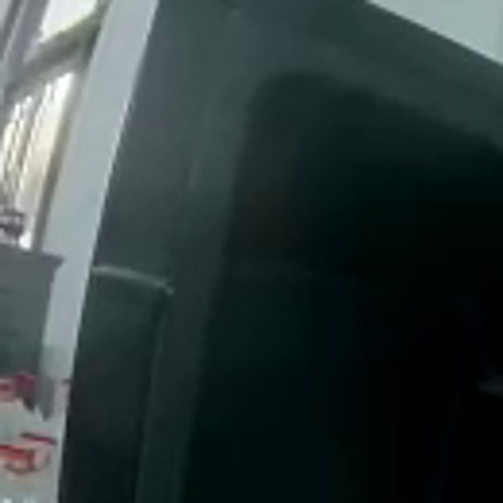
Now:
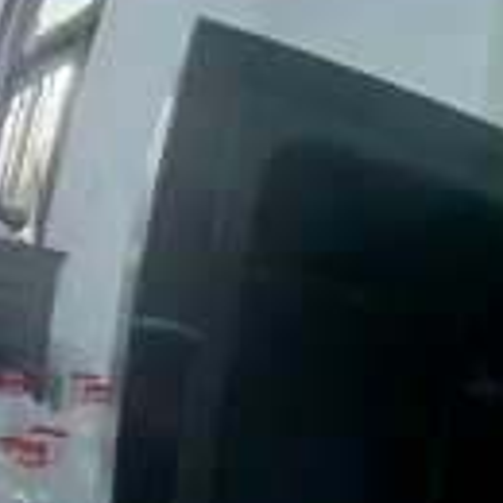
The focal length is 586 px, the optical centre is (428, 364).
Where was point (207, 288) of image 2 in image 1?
[179, 234]
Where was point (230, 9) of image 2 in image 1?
hidden
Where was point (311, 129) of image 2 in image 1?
[307, 61]
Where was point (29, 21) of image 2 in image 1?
[31, 30]
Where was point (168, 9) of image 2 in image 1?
hidden
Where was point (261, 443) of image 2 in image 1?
[251, 444]
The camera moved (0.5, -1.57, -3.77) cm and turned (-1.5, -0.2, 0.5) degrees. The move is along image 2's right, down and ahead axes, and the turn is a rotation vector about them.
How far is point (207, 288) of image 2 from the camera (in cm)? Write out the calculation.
Match in image 1: (179, 234)
Lens distortion: too large to triangulate
Depth: about 20.8 cm
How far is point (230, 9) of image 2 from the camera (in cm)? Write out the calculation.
Match in image 1: hidden, so can't triangulate
Depth: about 224.2 cm
